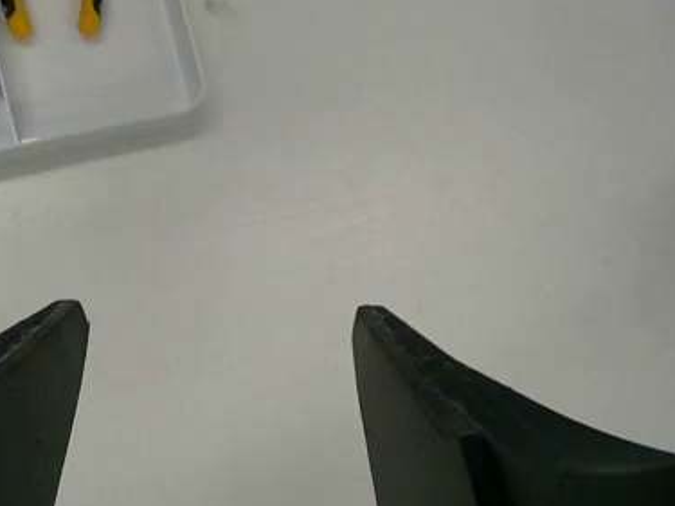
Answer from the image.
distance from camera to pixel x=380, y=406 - 5 inches
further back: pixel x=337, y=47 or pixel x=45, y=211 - Pixel x=337, y=47
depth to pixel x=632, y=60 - 20 inches
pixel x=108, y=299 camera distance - 15 inches
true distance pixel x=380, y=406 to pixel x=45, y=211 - 12 inches
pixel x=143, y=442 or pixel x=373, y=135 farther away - Pixel x=373, y=135
